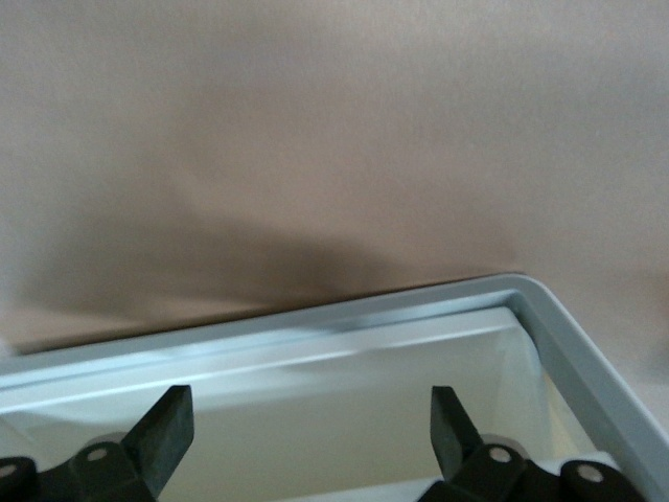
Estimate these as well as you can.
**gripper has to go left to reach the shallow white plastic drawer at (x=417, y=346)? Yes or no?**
no

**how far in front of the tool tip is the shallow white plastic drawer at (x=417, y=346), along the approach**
approximately 19mm

